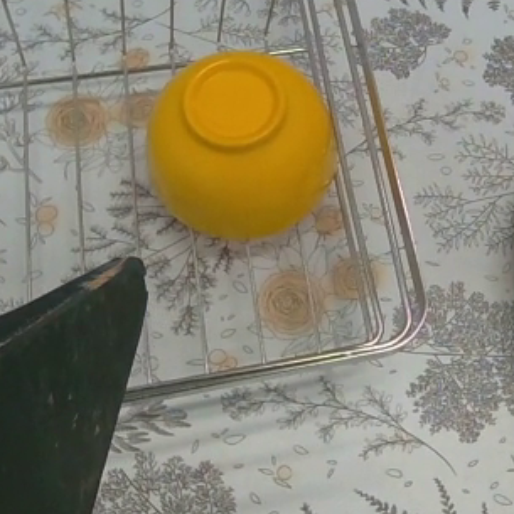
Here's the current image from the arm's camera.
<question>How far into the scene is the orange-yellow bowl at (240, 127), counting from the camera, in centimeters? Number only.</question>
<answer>33.2</answer>
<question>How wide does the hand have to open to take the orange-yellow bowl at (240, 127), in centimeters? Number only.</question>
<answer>9.9</answer>
